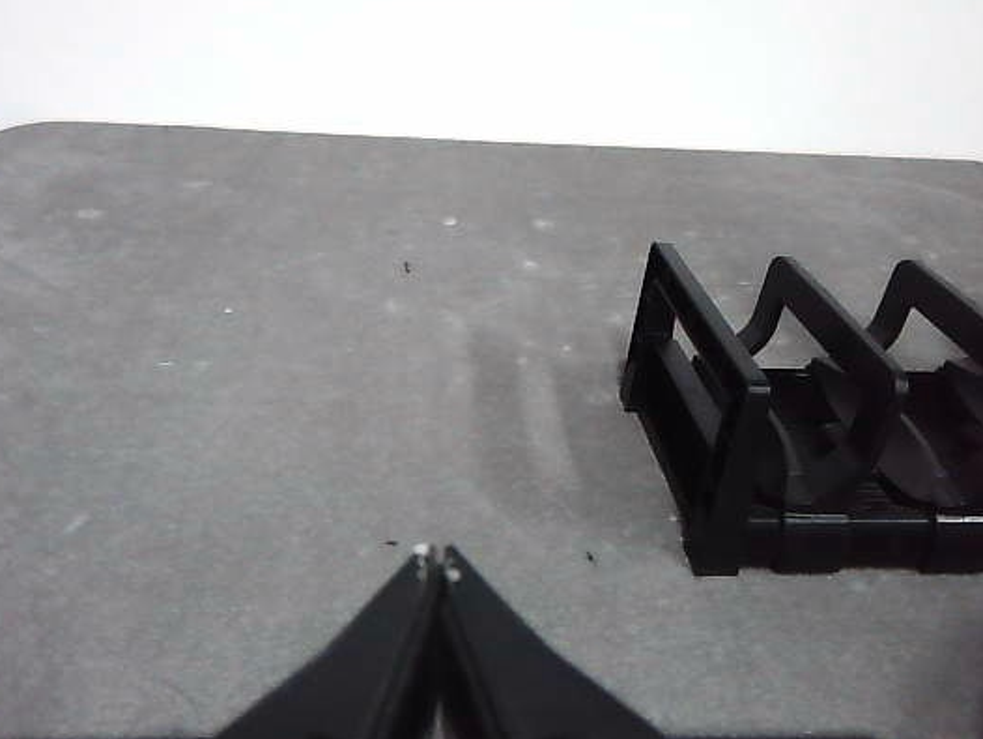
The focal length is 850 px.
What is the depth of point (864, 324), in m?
0.485
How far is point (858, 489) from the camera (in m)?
0.320
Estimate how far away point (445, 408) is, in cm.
38.7
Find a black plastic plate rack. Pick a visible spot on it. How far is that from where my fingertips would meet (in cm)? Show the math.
Where the fingertips would meet: at (436, 574), depth ≈ 13.3 cm
Black plastic plate rack: at (847, 459), depth ≈ 30.0 cm
Ahead = object depth - fingertip depth = 30.0 - 13.3 = 16.7 cm
Right of the fingertips ≈ 14.5 cm
Down from the fingertips ≈ -0.7 cm
Distance = √(ahead² + right² + down²) = √(16.7² + 14.5² + (-0.7)²) = 22.1 cm
